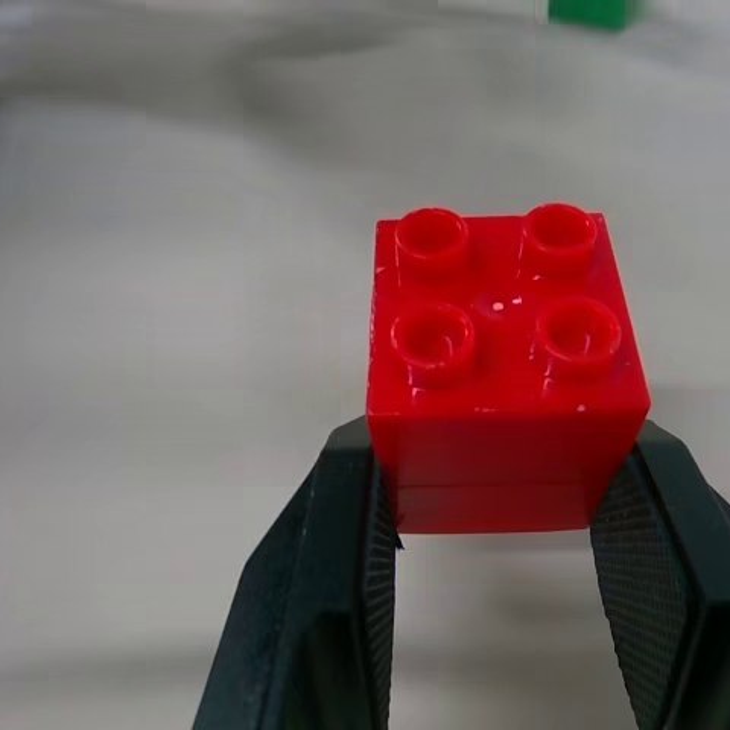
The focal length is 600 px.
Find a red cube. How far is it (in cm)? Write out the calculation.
Pixel: (510, 402)
Edges: (370, 374), (640, 364)
Span in pixels = √((640 - 370)² + (374 - 364)²) = 270 px
True span ≈ 3.1 cm
Depth = focal length × true span / span in pixels = 600 × 3.1 / 270 = 6.9 cm
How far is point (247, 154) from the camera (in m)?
0.193
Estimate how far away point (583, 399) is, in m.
0.067
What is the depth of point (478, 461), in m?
0.075
